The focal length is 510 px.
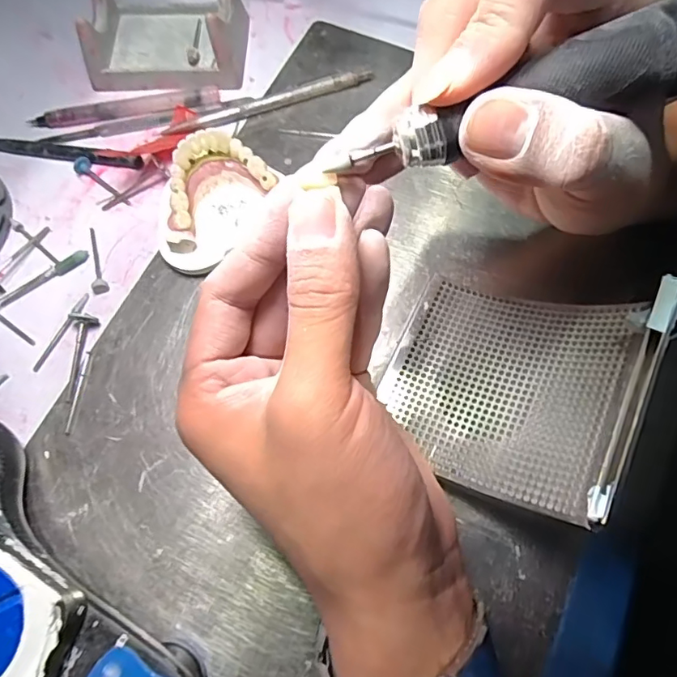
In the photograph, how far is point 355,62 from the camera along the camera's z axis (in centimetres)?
33.8

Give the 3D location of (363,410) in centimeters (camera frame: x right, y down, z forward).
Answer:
(0.7, 2.0, 14.1)

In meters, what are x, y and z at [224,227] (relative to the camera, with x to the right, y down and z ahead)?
(-0.064, -0.062, 0.287)

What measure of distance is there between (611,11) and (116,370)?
0.849 feet

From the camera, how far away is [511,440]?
225mm

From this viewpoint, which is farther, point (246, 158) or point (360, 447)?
point (246, 158)

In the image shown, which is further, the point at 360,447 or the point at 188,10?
the point at 188,10

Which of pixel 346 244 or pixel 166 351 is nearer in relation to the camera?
pixel 346 244

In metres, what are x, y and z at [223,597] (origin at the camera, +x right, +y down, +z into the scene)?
(-0.053, 0.119, 0.235)

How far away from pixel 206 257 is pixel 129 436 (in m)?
0.104

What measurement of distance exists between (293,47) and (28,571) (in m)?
0.336

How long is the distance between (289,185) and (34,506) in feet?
0.694

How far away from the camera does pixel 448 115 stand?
0.138 meters

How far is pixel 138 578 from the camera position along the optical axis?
9.38 inches

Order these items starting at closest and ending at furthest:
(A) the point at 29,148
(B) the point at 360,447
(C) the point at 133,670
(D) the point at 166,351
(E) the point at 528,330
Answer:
(B) the point at 360,447 < (C) the point at 133,670 < (E) the point at 528,330 < (D) the point at 166,351 < (A) the point at 29,148

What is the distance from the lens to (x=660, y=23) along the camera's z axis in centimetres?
13.2

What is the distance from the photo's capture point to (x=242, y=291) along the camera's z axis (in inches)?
6.31

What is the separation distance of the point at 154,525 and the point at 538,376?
19.6cm

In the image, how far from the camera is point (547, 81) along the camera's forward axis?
136 millimetres

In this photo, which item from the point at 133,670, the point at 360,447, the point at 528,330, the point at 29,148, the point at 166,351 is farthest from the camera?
the point at 29,148

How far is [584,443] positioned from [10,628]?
0.758 ft

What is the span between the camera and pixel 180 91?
32.6 centimetres

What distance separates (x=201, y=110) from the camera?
1.088 ft
